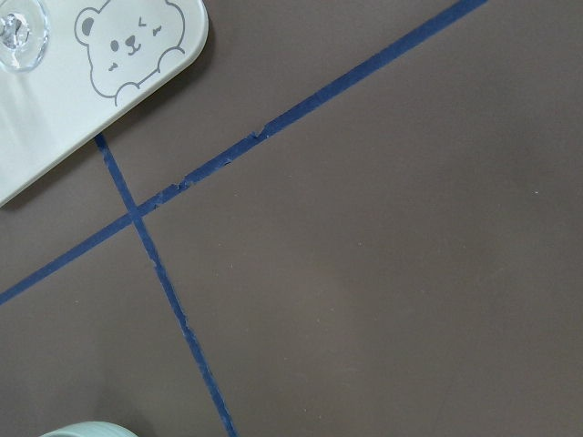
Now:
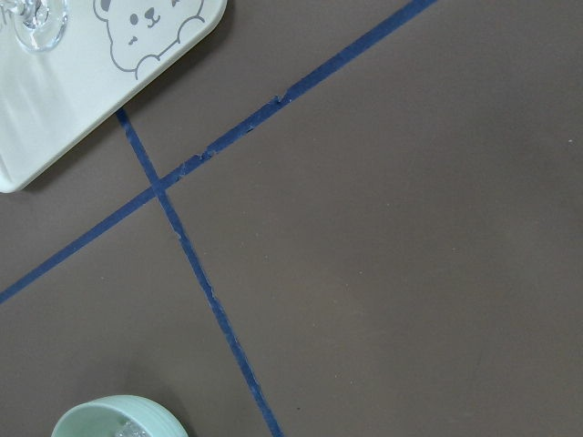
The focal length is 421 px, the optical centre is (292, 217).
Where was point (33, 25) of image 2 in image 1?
[13, 46]
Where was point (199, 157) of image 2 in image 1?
[177, 186]
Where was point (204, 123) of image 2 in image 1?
[182, 153]
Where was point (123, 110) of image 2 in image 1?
[102, 136]
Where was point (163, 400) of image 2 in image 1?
[135, 425]
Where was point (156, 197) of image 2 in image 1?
[132, 223]
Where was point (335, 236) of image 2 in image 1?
[308, 272]
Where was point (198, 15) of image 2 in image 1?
[178, 46]
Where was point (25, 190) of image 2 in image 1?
[2, 209]
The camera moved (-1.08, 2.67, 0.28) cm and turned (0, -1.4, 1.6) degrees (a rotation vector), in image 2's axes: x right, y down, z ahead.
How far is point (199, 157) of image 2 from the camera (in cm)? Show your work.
Match in image 1: (177, 186)
Lens distortion: small
Without the rotation = (177, 186) rotated by (0, 1.4, -1.6) degrees = (187, 189)
Parallax in y = 189 - 157 = 32 px
Pixels from centre = 189 - 217 = -28 px
Depth = (focal length * move down - pixels from centre * move ahead) / parallax = (421 * 2.67 - (-28) * 0.28) / 32 = (1124.07 - (-7.84)) / 32 = 1131.91 / 32 = 35.4 cm
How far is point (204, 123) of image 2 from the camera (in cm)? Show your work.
Match in image 1: (182, 153)
Lens distortion: small
Without the rotation = (182, 153) rotated by (0, 1.4, -1.6) degrees = (191, 156)
Parallax in y = 156 - 123 = 33 px
Pixels from centre = 156 - 217 = -61 px
Depth = (focal length * move down - pixels from centre * move ahead) / parallax = (421 * 2.67 - (-61) * 0.28) / 33 = (1124.07 - (-17.08)) / 33 = 1141.15 / 33 = 34.6 cm
